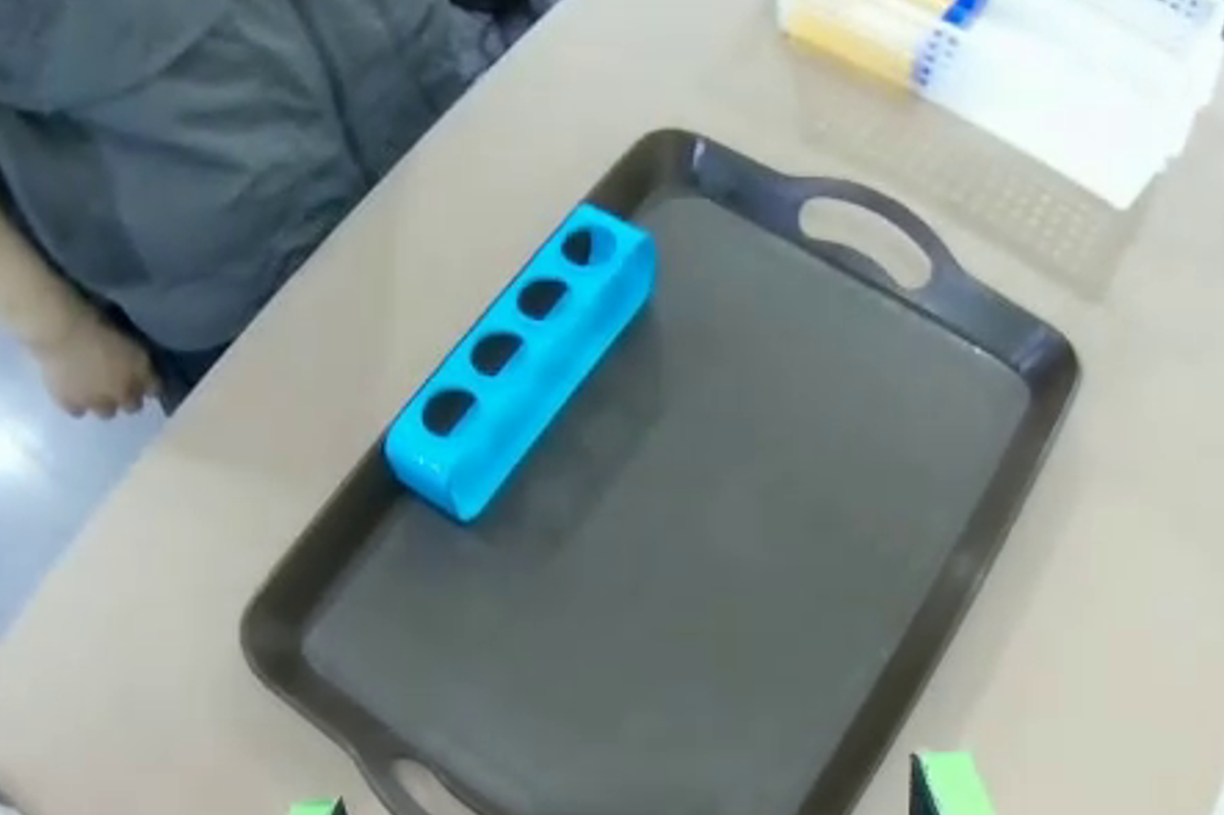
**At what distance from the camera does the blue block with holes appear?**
About 18.2 in

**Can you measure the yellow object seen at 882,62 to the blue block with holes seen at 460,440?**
About 15.6 in

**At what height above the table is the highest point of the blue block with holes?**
About 2.5 in

